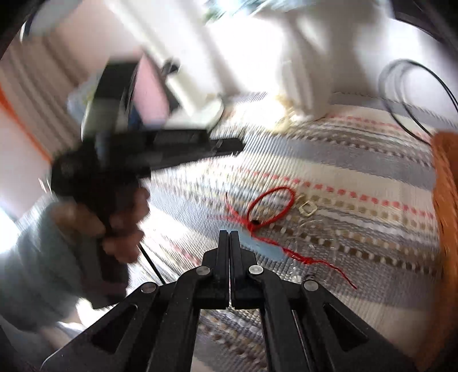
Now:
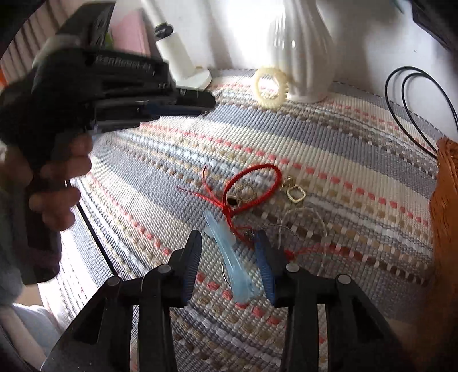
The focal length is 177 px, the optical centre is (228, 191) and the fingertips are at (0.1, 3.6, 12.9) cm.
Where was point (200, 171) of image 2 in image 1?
[226, 198]
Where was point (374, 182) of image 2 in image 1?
[377, 186]
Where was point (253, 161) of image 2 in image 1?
[270, 184]
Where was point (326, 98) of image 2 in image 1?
[327, 113]
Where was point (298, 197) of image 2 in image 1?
[310, 211]
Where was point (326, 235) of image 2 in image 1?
[336, 241]
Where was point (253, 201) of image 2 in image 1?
[272, 219]
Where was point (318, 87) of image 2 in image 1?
[318, 105]
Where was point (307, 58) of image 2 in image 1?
[304, 83]
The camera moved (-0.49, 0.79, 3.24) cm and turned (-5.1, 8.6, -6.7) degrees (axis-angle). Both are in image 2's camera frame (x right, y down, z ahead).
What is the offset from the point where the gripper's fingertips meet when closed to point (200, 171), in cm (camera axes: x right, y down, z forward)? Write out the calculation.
Match in image 1: (226, 198)
Lens distortion: small
With the camera's turn undone = (226, 198) rotated by (5.1, -8.6, 6.7) degrees = (199, 180)
Disparity in y = 180 - 171 = 9 px, too small to triangulate
Depth by eye ≈ 17.9 cm
Right of the camera = (x - centre x) * depth / focal length = (200 - 228) * 17.9 / 177 = -2.8 cm
Down from the camera = (y - centre y) * depth / focal length = (171 - 191) * 17.9 / 177 = -2.0 cm
From the fingertips = (right, down, depth) - fingertips = (-2.8, -2.0, 17.9) - (0.1, 3.6, 12.9) = (-2.9, -5.6, 5.0) cm
Between the fingers? no
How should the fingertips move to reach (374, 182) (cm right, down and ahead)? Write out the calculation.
Match in image 1: (377, 186)
Lens distortion: large, but it mostly cancels out here
With the camera's turn undone = (377, 186) rotated by (5.1, -8.6, 6.7) degrees = (337, 186)
Disparity in x = 337 - 374 = -37 px
Pixels from centre = 337 - 228 = 109 px
Depth = (focal length * move right - pixels from centre * move ahead) / disparity = (177 * (-0.49) - 109 * 3.24) / (-37) = (-86.73 - 353.16) / (-37) = -439.89 / (-37) = 11.9 cm
Right of the camera ≈ 13.3 cm
Down from the camera ≈ -0.8 cm
From the fingertips = (right, down, depth) - fingertips = (13.3, -0.8, 11.9) - (0.1, 3.6, 12.9) = (13.2, -4.4, -1.0) cm
Between the fingers? no
